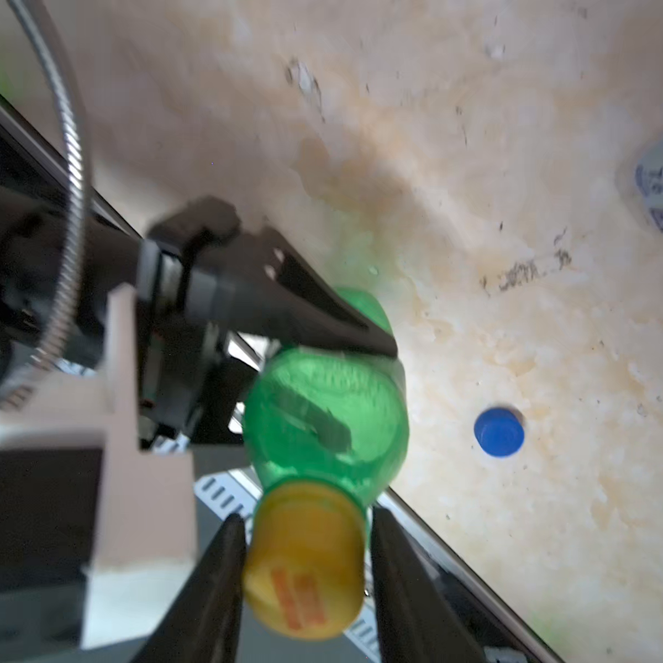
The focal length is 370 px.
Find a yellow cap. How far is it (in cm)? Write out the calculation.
Pixel: (304, 569)
Edges: (246, 558), (363, 561)
Span in the image = sqrt((363 - 246)^2 + (561 - 558)^2) = 117 px
Real span ≈ 2.7 cm
Distance from the camera = focal length * real span / span in the image = 370 * 2.7 / 117 = 8.5 cm
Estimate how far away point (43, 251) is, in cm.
13.8
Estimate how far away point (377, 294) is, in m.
0.268
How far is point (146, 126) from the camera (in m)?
0.260
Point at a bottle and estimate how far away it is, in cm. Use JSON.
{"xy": [326, 417], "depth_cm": 12.6}
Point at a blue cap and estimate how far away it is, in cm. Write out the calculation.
Pixel: (499, 429)
Edges: (478, 442), (519, 422)
Span in the image = sqrt((519 - 478)^2 + (442 - 422)^2) = 46 px
Real span ≈ 3.2 cm
Distance from the camera = focal length * real span / span in the image = 370 * 3.2 / 46 = 25.7 cm
